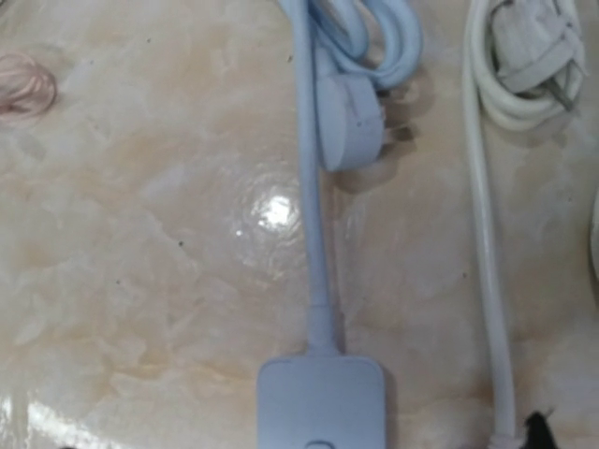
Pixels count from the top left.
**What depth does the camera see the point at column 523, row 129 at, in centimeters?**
Close to 18.5 cm.

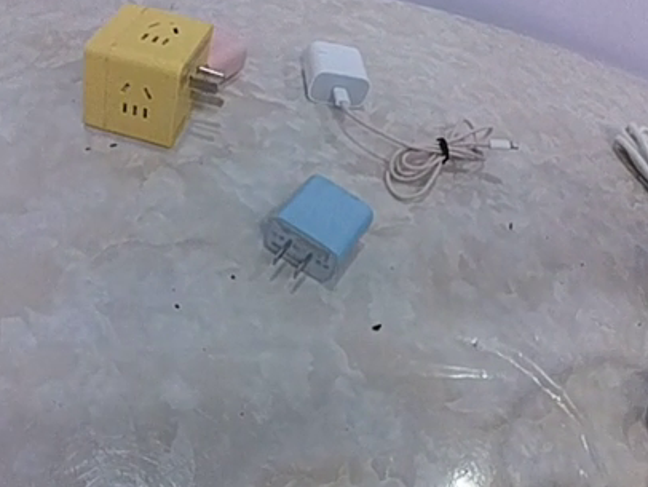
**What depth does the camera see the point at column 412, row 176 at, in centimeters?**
Close to 36.7 cm.

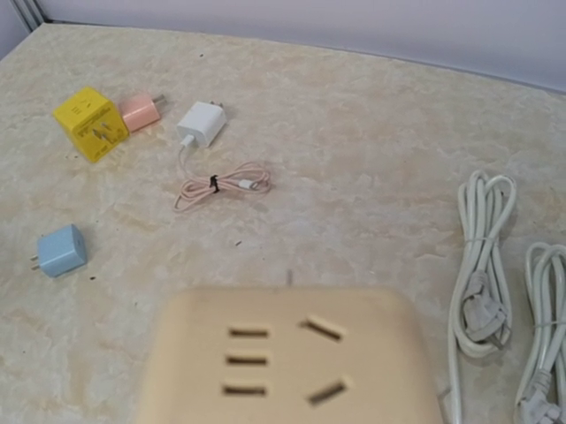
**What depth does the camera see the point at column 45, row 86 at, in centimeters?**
Close to 65.2 cm.

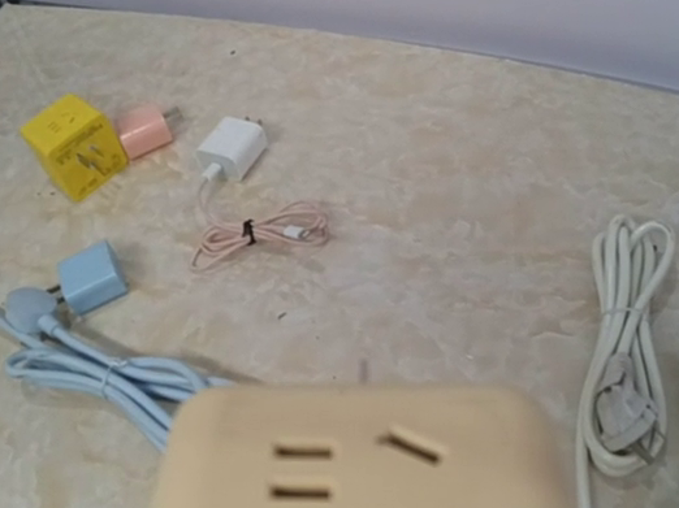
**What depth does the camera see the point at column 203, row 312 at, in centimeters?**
Close to 45.4 cm.

